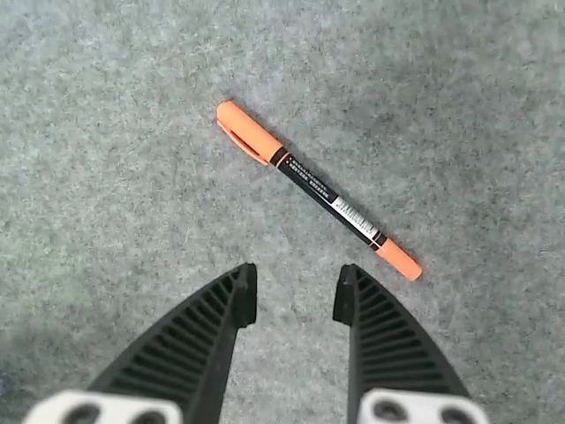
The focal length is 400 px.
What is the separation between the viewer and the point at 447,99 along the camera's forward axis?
0.220 m

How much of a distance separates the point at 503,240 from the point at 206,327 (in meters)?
0.179

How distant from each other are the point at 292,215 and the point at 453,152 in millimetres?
95

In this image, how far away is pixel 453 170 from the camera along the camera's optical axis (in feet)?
0.717

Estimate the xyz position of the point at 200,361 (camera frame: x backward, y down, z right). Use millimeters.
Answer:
(-88, 33, -20)

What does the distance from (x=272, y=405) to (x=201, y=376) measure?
0.524 feet

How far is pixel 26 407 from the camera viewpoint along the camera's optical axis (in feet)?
0.785

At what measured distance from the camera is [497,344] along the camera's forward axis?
8.42 inches

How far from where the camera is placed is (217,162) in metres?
0.232

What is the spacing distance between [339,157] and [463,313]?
0.354ft

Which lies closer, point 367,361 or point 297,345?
point 367,361

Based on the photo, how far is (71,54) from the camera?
0.244 meters

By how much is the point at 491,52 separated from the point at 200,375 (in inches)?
8.75

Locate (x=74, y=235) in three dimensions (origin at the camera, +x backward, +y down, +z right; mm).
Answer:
(-240, 14, -130)

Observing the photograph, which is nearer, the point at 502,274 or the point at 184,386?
the point at 184,386

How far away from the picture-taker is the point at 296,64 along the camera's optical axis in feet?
0.753

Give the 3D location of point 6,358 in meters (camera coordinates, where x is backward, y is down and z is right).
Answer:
(-0.242, 0.089, -0.174)

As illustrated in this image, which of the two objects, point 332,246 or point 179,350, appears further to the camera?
point 332,246

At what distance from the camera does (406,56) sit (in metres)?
0.223

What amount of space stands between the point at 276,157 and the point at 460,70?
112mm

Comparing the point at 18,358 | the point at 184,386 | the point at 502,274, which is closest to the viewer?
the point at 184,386

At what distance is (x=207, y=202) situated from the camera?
0.232 m

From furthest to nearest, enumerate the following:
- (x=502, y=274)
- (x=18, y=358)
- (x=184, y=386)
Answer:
(x=18, y=358) → (x=502, y=274) → (x=184, y=386)
